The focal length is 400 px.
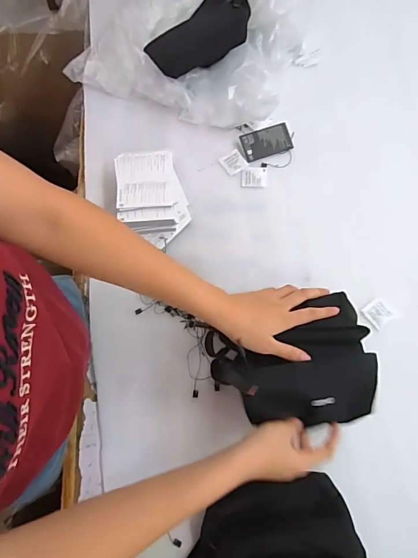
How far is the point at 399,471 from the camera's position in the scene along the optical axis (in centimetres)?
70.7

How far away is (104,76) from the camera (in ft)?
2.40

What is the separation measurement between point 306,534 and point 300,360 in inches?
8.05

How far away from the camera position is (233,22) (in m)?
0.70

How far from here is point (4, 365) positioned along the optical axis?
0.28 meters

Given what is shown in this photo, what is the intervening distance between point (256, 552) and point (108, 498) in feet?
0.68

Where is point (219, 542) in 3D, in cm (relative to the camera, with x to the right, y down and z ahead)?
(1.3, 32.7, 49.1)

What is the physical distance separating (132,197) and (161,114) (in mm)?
201

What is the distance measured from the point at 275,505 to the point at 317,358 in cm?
19.8

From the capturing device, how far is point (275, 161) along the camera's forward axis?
69.3cm

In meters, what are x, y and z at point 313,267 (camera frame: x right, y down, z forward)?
(0.212, -0.024, 0.800)

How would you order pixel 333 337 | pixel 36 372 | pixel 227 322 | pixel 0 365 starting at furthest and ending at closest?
1. pixel 333 337
2. pixel 227 322
3. pixel 36 372
4. pixel 0 365

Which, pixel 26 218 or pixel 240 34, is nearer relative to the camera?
pixel 26 218

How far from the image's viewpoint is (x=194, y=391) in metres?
0.57

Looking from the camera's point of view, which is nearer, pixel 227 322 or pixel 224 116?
pixel 227 322

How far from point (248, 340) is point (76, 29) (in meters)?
0.96

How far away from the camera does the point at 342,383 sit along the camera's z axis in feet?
1.60

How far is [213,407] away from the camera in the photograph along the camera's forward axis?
1.886ft

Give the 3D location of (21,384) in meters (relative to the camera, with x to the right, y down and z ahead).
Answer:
(-0.146, 0.082, 0.308)

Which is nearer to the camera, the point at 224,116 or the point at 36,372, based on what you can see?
the point at 36,372

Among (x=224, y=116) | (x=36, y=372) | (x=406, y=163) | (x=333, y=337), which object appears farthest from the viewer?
(x=406, y=163)

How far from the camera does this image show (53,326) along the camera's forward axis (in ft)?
1.16

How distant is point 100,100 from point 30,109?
0.52m
